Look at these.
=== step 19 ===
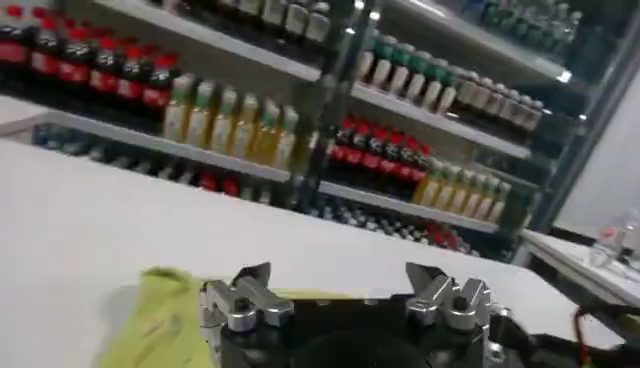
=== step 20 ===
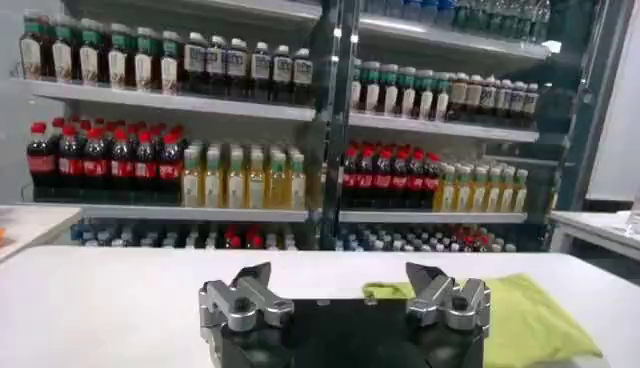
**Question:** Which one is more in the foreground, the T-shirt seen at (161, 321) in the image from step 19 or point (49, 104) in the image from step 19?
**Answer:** The T-shirt seen at (161, 321) in the image from step 19

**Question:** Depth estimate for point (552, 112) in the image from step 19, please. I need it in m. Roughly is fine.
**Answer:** ~1.4m

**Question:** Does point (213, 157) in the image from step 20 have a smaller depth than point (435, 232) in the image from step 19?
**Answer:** Yes

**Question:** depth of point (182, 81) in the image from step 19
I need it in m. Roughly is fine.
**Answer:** ~1.0m

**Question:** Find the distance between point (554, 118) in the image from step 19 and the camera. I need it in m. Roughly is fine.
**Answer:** ~1.4m

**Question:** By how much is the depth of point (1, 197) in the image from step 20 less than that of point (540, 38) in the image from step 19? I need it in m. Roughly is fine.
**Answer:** 0.2m

